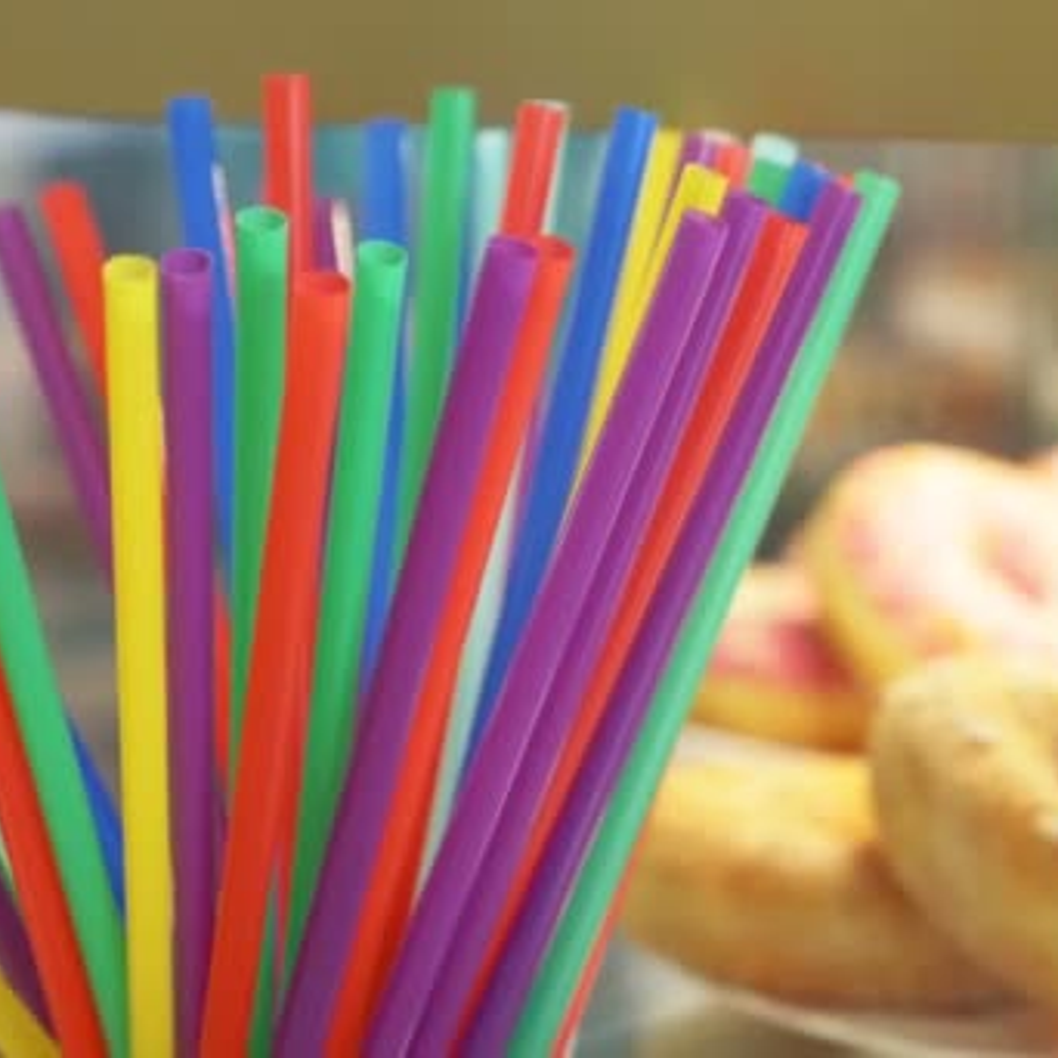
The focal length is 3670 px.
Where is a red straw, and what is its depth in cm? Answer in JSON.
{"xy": [450, 666], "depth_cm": 52.6}
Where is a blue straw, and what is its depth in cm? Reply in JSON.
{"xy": [567, 394], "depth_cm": 56.0}
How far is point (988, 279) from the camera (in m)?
0.66
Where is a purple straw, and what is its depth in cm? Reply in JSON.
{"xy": [193, 623], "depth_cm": 52.3}
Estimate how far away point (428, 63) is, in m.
0.67
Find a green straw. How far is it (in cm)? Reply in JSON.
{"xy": [351, 552], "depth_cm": 52.0}
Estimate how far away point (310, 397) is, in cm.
49.5
